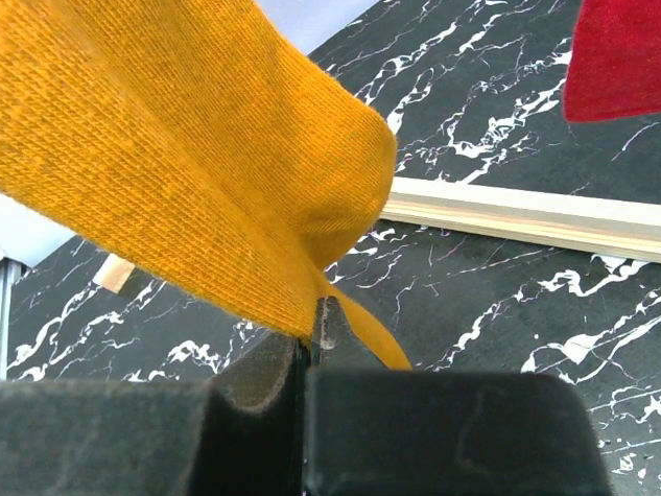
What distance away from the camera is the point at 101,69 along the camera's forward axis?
0.07 m

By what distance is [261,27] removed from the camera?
11.0cm

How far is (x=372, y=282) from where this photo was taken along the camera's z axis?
0.34 metres

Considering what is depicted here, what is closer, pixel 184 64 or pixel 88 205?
pixel 88 205

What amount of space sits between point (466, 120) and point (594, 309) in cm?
18.7

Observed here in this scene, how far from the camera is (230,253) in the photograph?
3.59 inches

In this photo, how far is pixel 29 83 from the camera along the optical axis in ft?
0.22

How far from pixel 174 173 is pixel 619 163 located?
31.6 cm

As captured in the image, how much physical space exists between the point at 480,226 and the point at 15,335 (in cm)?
50.5

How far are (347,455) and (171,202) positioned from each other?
0.212 ft

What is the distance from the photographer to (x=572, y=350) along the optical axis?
258 millimetres

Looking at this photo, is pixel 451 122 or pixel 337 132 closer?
pixel 337 132

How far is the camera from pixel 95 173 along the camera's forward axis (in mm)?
76

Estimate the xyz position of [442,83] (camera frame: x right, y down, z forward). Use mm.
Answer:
(101, -149, 409)

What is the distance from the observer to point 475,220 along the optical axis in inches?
12.12

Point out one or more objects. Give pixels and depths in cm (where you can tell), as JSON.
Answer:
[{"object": "mustard-orange sock", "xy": [166, 134]}, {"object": "base bar", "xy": [584, 221], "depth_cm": 25.7}]

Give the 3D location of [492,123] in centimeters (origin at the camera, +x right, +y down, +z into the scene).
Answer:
(13.1, -10.0, 36.3)
